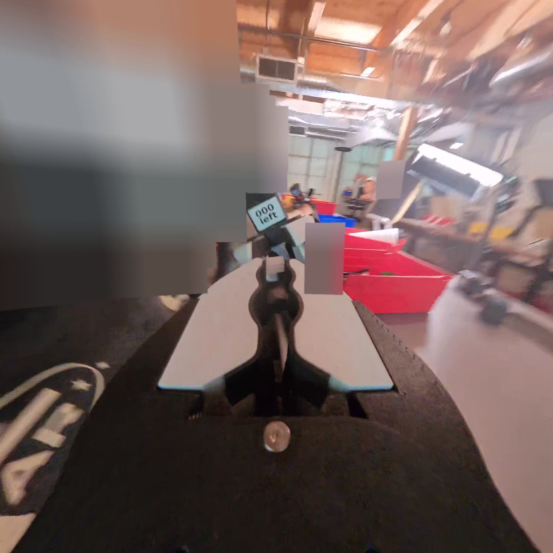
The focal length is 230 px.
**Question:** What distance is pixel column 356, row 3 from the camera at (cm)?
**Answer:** Along the camera's viewing axis, pixel column 356, row 3 is 321.1 cm out.

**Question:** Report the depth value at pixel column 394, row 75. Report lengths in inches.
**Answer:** Relative to the camera, pixel column 394, row 75 sits at a depth of 167.8 in.

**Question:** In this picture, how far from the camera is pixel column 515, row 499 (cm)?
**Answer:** The depth of pixel column 515, row 499 is 22.9 cm.

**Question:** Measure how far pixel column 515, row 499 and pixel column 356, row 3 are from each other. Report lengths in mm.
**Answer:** A straight line from pixel column 515, row 499 to pixel column 356, row 3 would be 5069 mm long.

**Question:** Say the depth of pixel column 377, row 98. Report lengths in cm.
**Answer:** Measured from the camera, pixel column 377, row 98 is 419.1 cm away.

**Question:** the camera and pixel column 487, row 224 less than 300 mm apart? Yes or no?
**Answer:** No.

